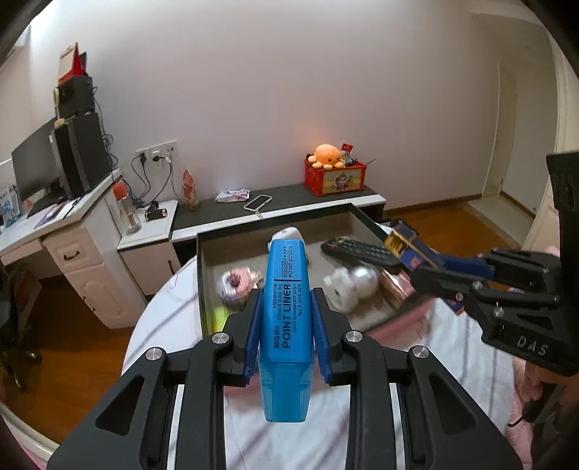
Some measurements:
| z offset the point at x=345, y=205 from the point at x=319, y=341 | 12 inches |
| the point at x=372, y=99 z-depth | 46 inches |
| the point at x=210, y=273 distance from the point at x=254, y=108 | 41 inches |
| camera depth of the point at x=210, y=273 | 13 inches |
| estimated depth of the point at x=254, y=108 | 42 inches |
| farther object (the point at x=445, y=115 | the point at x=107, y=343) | The point at x=445, y=115 |
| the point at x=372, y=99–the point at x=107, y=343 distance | 87 inches |
